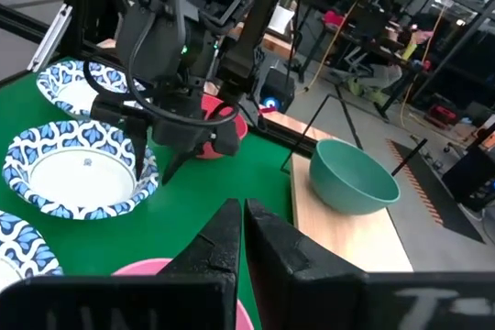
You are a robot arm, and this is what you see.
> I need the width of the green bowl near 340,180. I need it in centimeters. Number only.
12.6
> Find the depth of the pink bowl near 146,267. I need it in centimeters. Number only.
26.7
